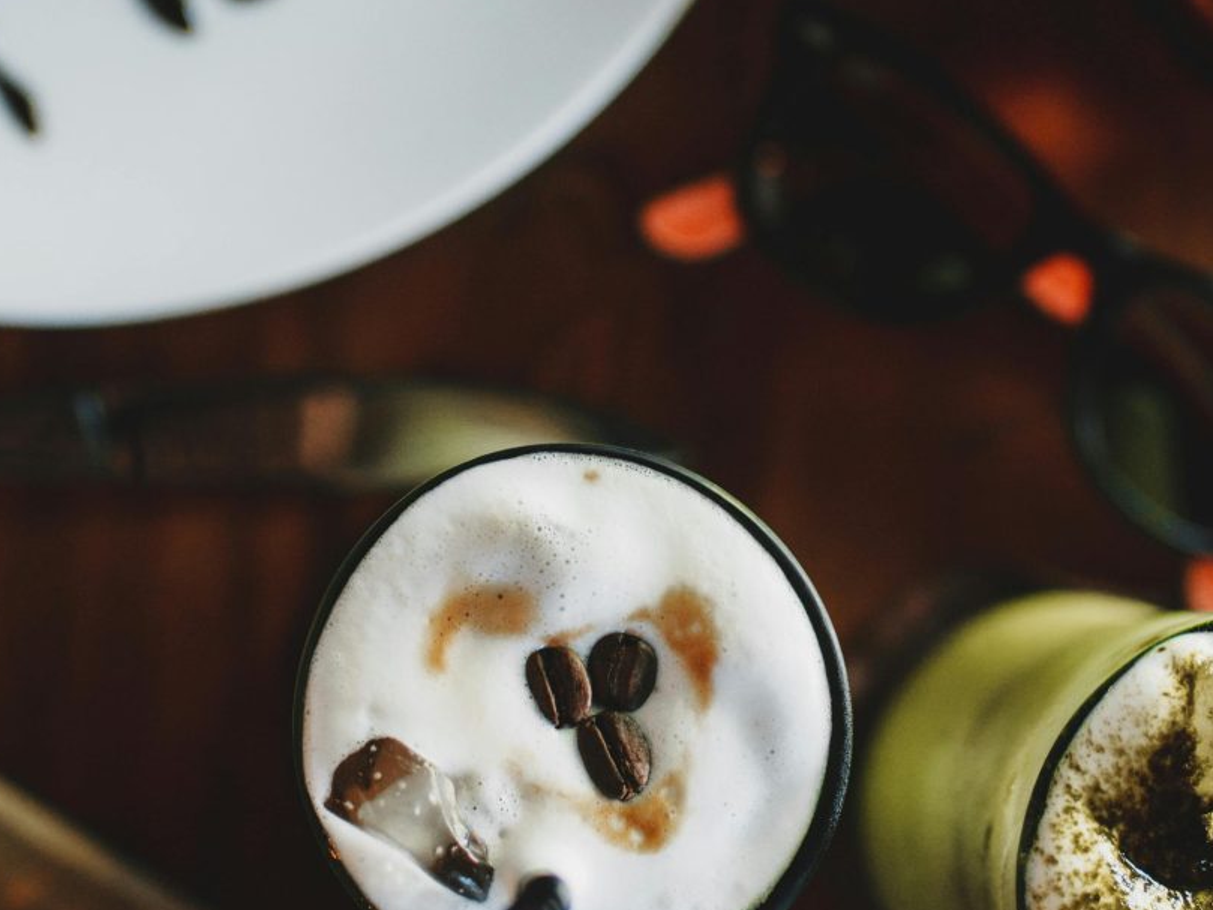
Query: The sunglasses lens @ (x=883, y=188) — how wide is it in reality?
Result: Approximately 5cm.
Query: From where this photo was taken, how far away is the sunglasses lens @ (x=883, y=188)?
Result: Approximately 44cm.
